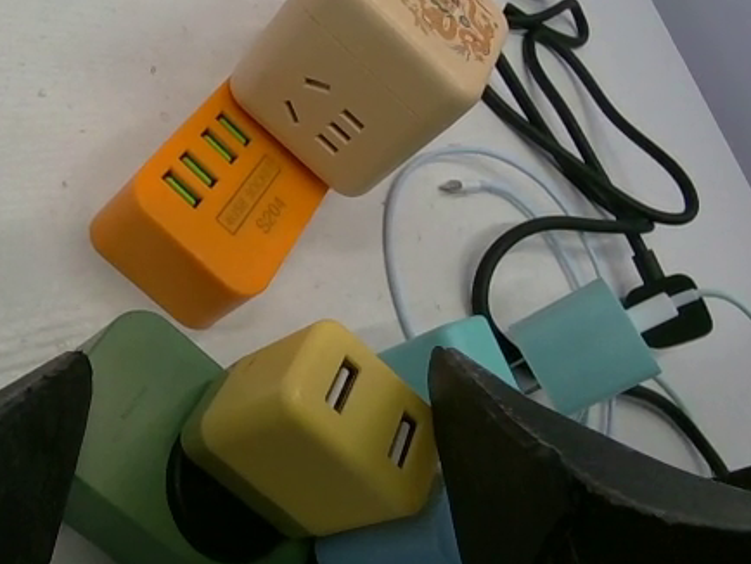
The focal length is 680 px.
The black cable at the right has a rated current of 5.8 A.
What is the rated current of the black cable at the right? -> 5.8 A
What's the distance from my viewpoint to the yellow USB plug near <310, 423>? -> Around 4.9 in
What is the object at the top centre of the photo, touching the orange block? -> It is a beige cube-shaped power socket with a floral pattern on one face.
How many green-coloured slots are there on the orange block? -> There are four green slots on the orange block.
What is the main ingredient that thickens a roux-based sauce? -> Flour
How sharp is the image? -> Slightly soft and grainy
